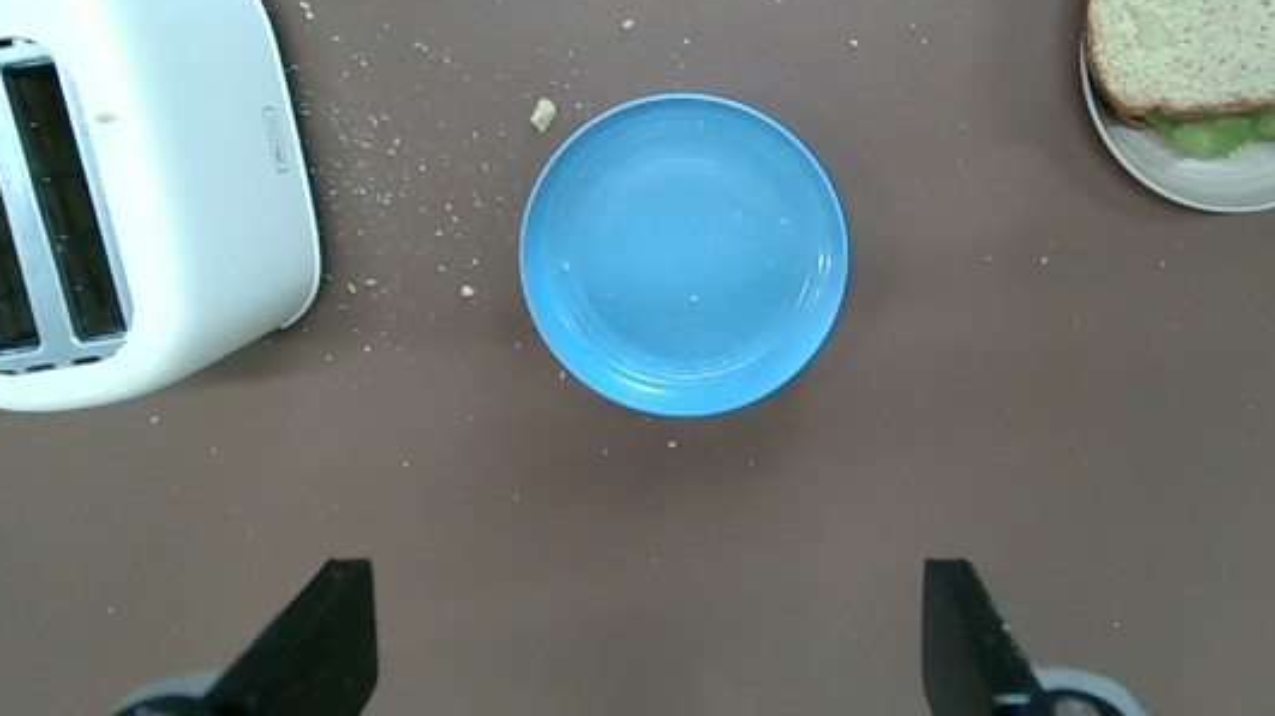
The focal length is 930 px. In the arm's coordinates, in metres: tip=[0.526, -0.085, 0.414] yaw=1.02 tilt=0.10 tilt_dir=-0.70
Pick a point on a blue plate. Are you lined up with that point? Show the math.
Blue plate: pixel (685, 234)
Spot straight below the gripper: (705, 202)
Offset right in the picture ≈ -0.012 m
Offset up in the picture ≈ -0.020 m
Picture right, in the arm's axes = (cos(yaw), sin(yaw)) = (cos(1.02), sin(1.02)) = (0.523, 0.852)
Picture up, in the arm's axes = (-sin(yaw), cos(yaw)) = (-0.852, 0.523)
Move = offset right × picture right + offset up × picture up = -0.012 × (0.523, 0.852) + (-0.020) × (-0.852, 0.523) = (0.011, -0.021) m
Target = tip + move = (0.526, -0.085) + (0.011, -0.021) = (0.537, -0.106) m
Length of the move = √(0.011² + (-0.021)²) = 0.024 m
Lined up (within 0.02 m)? 0.024 ≥ 0.02, so no
